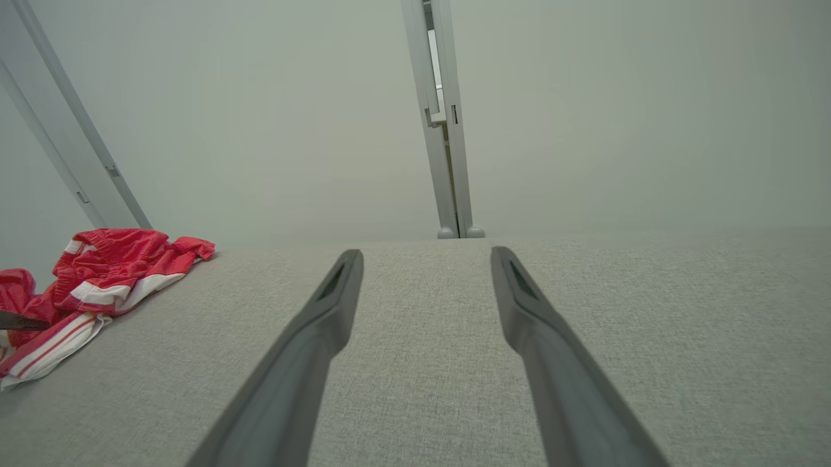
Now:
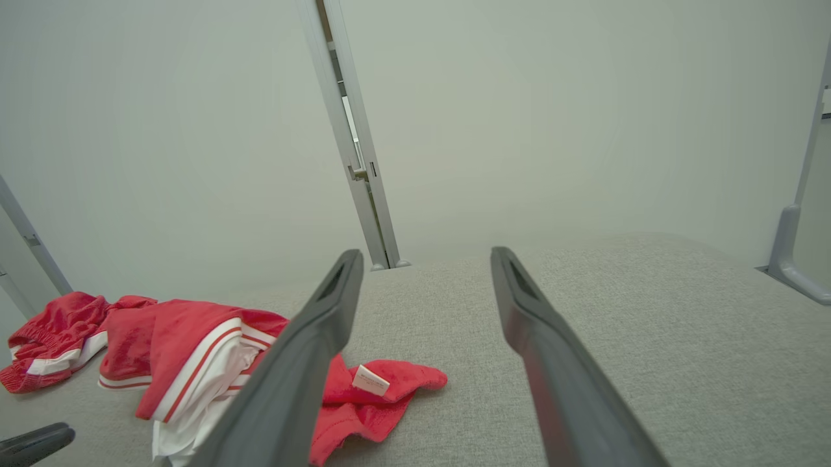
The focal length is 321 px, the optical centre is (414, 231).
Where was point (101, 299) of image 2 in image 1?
[158, 237]
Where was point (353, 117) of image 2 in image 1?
[437, 47]
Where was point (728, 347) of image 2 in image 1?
out of view
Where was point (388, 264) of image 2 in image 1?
[458, 230]
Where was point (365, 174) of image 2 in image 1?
[444, 122]
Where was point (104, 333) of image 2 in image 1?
[156, 277]
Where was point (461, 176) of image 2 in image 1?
[565, 129]
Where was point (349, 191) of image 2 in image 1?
[423, 139]
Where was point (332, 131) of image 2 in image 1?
[411, 64]
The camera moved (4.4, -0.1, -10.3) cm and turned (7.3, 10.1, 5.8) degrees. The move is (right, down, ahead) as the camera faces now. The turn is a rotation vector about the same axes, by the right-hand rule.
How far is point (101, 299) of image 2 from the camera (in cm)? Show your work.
Same point in image 1: (158, 237)
Lens distortion: too large to triangulate
Depth by eye ≈ 51.7 cm
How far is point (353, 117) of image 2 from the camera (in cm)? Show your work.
Same point in image 1: (437, 47)
Lens distortion: small
Corrected for the turn = (437, 47) rotated by (-7.3, -10.1, -5.8) degrees = (365, 98)
Parallax in y = 98 - 117 = -19 px
Pixels from centre = 98 - 231 = -133 px
Depth = (focal length · move down - pixels from centre · move ahead) / parallax = (321 · (-0.1) - (-133) · (-10.3)) / (-19) = (-32.1 - 1369.9) / (-19) = -1402 / (-19) = 73.8 cm
